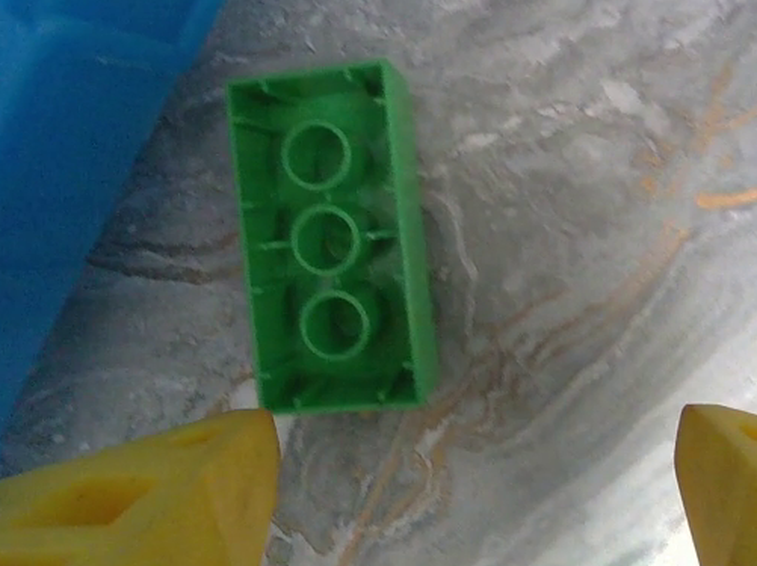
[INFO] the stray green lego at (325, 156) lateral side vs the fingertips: Left.
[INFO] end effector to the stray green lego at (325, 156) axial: 1.8 inches.
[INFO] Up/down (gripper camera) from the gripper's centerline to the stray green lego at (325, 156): Up.
